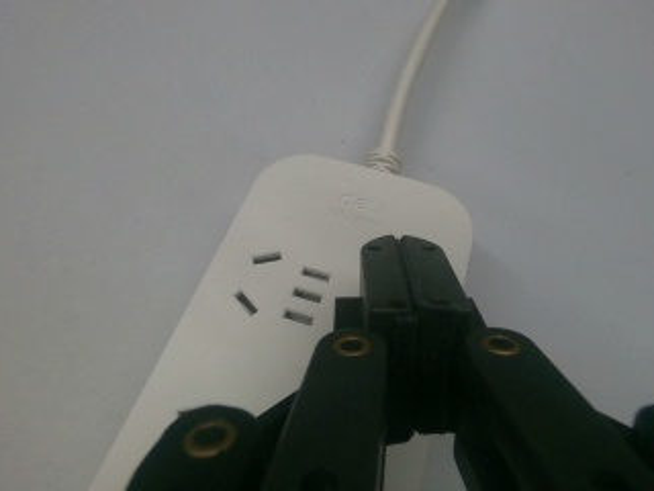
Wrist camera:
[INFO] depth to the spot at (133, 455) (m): 0.097
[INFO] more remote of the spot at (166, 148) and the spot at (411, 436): spot at (166, 148)
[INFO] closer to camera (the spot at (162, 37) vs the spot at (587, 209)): spot at (587, 209)
